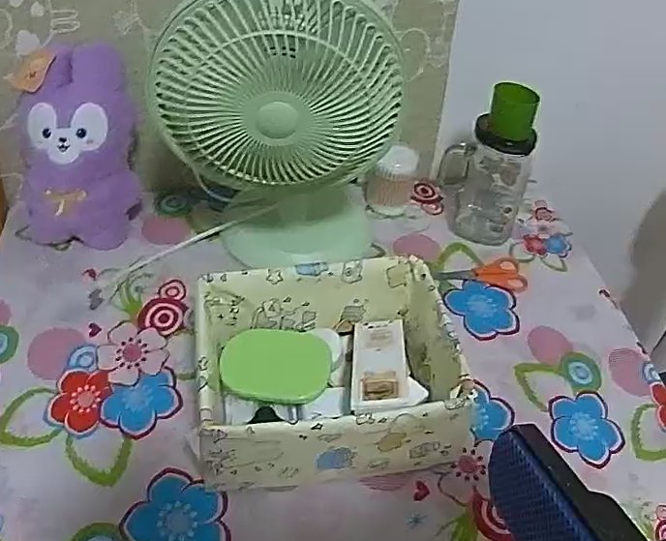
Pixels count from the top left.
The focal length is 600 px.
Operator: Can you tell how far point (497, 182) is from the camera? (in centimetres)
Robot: 64.3 centimetres, roughly.
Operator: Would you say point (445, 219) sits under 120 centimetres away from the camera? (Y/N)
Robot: Y
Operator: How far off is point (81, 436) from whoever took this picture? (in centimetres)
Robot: The depth is 46.1 centimetres.
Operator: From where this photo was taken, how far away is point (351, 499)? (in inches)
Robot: About 17.8 inches.
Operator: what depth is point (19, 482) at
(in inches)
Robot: Depth: 16.4 inches.
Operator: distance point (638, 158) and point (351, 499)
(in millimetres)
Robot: I get 731 millimetres.
